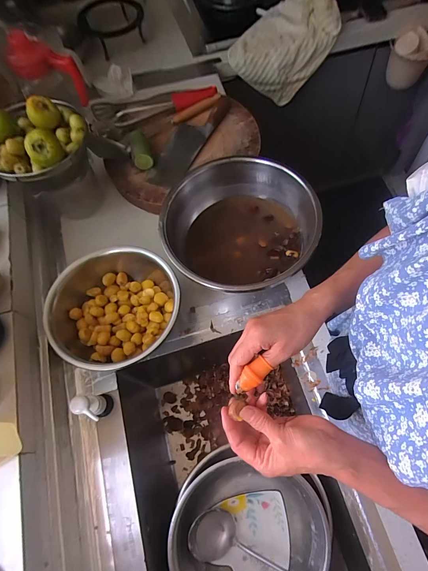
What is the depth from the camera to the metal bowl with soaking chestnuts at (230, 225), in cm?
61.2
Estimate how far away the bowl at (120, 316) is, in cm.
58.1
